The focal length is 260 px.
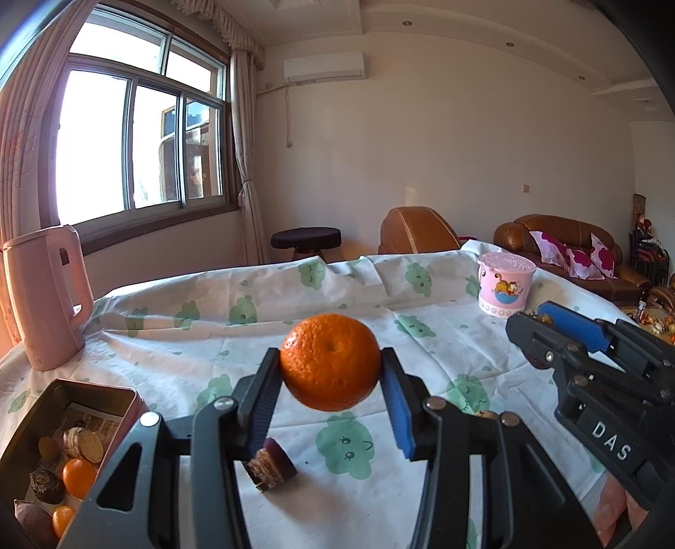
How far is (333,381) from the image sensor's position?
96mm

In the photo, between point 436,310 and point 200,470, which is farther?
point 436,310

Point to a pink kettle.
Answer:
[47, 296]

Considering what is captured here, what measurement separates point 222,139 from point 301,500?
8.073 feet

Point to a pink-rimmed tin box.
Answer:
[127,401]

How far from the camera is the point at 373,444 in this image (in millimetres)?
172

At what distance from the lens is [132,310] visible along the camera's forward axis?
33.7cm

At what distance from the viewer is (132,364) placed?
0.258 m

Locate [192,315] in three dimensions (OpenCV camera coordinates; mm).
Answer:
(-213, 41, 357)

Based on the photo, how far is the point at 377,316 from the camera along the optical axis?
0.368 meters

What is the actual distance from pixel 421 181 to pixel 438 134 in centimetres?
52.8

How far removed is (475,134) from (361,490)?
279.6 cm

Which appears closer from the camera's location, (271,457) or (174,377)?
(271,457)

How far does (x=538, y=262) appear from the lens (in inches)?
63.06

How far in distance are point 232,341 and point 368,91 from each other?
259.6 centimetres

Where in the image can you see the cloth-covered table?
(253, 338)

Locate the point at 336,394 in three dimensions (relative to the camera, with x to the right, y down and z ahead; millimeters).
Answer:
(2, 41, 96)

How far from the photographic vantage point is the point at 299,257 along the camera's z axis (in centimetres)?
213.5

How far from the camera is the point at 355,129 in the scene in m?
2.103

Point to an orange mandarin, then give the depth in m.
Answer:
(330, 362), 0.099 m

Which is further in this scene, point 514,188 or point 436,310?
point 514,188
